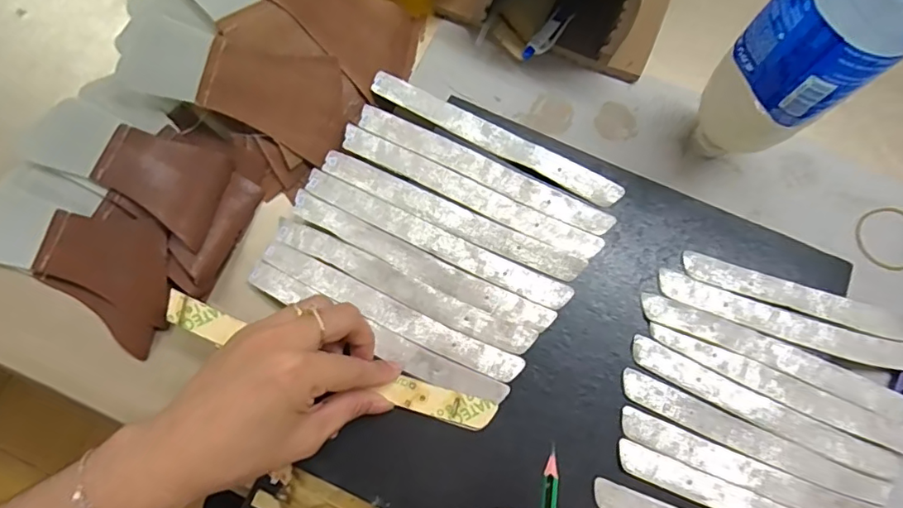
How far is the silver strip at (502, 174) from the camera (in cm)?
36.7
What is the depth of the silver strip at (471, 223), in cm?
35.9
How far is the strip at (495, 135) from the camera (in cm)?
37.2
